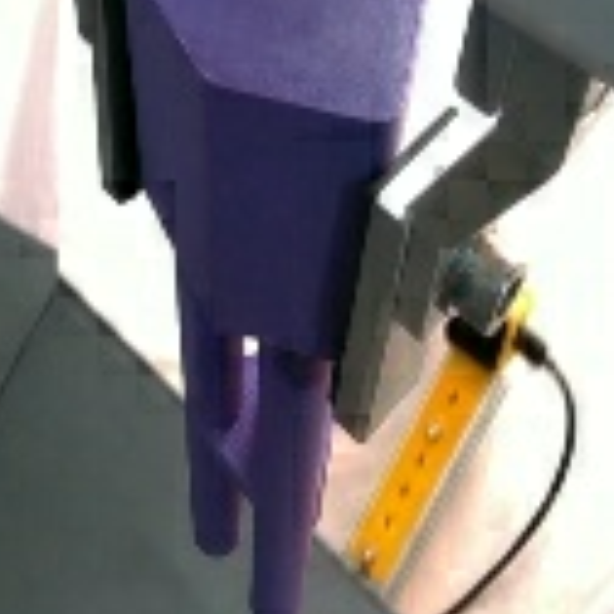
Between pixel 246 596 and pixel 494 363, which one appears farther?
pixel 494 363

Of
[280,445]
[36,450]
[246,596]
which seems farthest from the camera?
[36,450]

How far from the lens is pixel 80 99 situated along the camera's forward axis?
0.783 m

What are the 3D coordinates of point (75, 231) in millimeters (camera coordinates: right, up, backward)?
(-228, 56, -739)

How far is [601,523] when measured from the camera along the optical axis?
526mm

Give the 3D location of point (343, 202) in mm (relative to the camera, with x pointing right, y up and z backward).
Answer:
(6, 12, -127)

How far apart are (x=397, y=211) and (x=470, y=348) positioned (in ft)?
1.417

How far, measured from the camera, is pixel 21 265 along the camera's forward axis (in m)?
0.590

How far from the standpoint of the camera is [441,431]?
1.771 feet

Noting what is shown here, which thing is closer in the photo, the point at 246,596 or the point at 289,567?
the point at 289,567

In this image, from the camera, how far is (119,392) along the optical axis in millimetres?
553

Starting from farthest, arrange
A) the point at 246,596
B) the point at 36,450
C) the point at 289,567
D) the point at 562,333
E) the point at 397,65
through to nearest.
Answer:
the point at 562,333 → the point at 36,450 → the point at 246,596 → the point at 289,567 → the point at 397,65

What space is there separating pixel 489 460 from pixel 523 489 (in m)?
0.028

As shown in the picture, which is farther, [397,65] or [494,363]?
[494,363]

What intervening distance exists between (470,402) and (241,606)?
0.189 m

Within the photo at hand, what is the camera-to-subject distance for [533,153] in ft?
0.323

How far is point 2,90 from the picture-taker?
0.839 meters

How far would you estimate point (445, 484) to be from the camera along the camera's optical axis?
1.874ft

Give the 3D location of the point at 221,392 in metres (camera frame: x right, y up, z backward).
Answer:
(-0.020, -0.015, -0.174)

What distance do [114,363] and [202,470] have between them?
397mm

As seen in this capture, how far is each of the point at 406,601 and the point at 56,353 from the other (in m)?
0.301

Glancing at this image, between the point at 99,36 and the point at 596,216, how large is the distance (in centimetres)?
49.4

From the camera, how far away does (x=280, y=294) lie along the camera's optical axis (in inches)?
5.36
